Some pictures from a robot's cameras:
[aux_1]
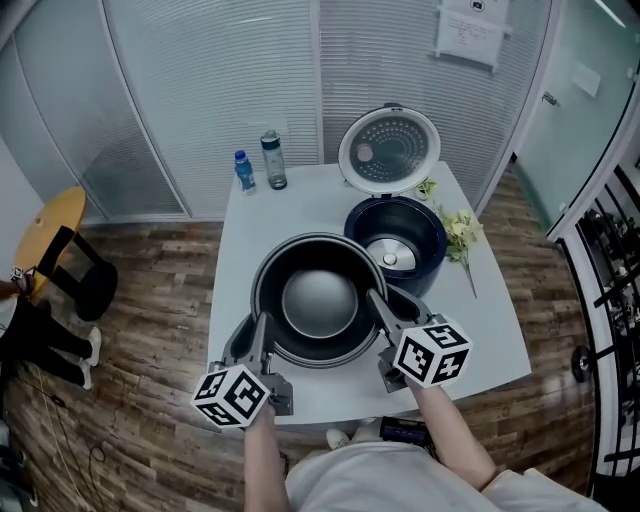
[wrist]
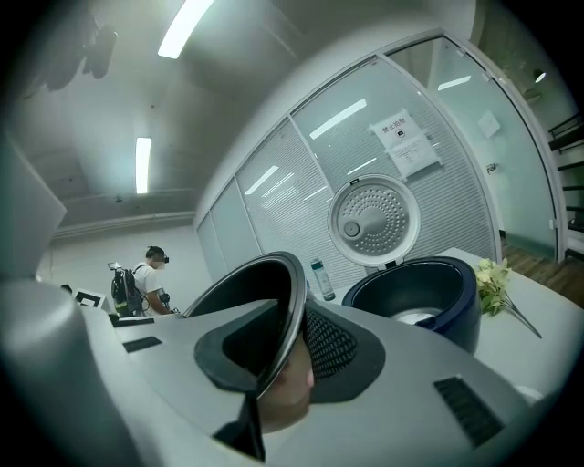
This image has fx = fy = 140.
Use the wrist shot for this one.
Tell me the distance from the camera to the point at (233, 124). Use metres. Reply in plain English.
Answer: The point at (233, 124) has a depth from the camera of 1.67 m.
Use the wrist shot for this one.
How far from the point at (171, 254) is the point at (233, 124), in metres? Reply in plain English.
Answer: The vector from the point at (233, 124) to the point at (171, 254) has a length of 2.95 m.
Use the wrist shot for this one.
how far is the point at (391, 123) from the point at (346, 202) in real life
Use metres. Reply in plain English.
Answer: The distance separating the point at (346, 202) and the point at (391, 123) is roughly 0.96 m.
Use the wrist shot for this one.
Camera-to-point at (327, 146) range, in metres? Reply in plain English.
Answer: Seen from the camera, the point at (327, 146) lies at a depth of 1.05 m.
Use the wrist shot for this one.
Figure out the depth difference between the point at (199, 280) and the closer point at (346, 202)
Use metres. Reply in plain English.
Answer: The point at (199, 280) is more remote from the camera than the point at (346, 202) by 2.38 m.
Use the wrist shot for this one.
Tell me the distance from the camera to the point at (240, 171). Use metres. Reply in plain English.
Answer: The camera sees the point at (240, 171) at a depth of 1.76 m.
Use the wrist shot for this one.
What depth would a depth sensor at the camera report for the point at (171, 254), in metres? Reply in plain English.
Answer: Seen from the camera, the point at (171, 254) lies at a depth of 2.54 m.
